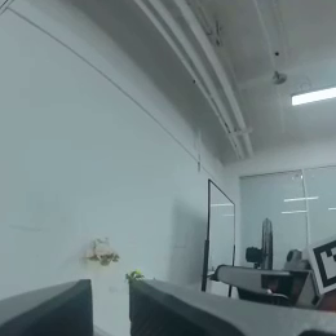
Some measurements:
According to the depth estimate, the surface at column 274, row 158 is 13ft from the camera.
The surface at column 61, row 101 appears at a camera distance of 3ft.
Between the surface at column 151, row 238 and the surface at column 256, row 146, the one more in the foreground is the surface at column 151, row 238.
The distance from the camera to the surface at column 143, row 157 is 5ft.
